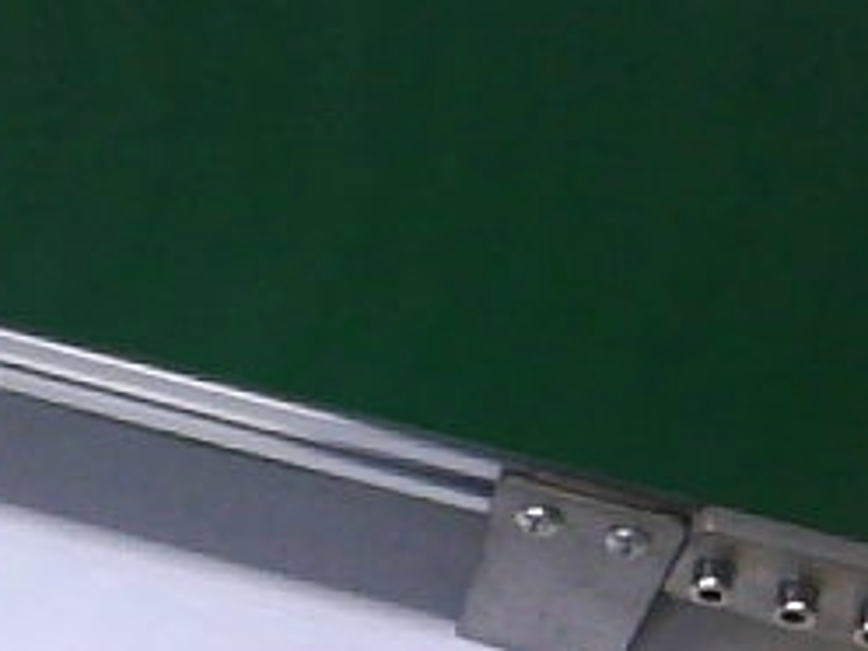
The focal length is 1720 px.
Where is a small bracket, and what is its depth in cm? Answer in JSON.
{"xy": [572, 565], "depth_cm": 31.4}
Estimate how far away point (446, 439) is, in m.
0.296
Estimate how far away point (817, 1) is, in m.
0.337
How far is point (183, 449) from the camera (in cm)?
37.2
